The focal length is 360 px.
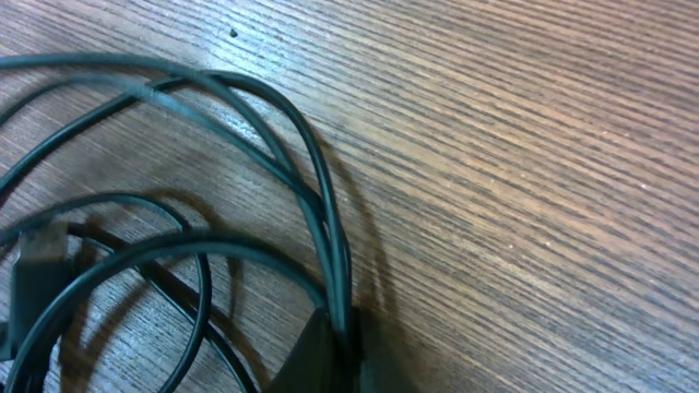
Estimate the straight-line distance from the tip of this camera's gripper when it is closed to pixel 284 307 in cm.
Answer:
2.0

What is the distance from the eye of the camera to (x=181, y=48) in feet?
0.41

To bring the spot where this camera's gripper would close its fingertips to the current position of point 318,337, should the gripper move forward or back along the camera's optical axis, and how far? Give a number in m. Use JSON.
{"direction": "back", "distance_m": 0.021}

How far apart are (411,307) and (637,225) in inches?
2.46

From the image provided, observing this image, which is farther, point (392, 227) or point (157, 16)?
point (157, 16)

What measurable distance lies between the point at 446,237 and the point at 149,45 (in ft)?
0.41

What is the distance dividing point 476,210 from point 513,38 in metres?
0.05

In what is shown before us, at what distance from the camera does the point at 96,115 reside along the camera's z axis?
12.7 centimetres

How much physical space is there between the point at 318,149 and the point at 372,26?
4.4cm

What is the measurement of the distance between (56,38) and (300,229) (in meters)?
0.13

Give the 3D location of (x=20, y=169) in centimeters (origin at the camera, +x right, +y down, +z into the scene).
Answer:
(-12.0, -0.9, 12.9)

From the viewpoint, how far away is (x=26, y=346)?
104mm

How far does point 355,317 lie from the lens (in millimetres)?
95

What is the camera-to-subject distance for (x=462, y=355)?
0.09 m

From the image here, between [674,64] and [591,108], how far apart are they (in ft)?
0.08

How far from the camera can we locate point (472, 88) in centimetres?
10.5

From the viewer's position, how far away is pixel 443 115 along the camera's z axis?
0.344 ft

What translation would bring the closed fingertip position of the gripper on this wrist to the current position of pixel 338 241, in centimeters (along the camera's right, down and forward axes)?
(-0.2, -2.2, 0.2)

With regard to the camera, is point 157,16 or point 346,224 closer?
point 346,224

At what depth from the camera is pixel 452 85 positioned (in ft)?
0.35

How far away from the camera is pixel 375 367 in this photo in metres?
0.06

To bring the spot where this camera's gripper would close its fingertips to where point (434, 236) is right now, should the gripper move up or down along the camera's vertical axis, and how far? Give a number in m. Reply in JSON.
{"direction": "up", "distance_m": 0.023}

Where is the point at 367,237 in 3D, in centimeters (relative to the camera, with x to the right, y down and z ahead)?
(0.6, 1.2, 10.3)

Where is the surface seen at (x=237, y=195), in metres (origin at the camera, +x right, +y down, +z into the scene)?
(-0.034, 0.000, 0.112)
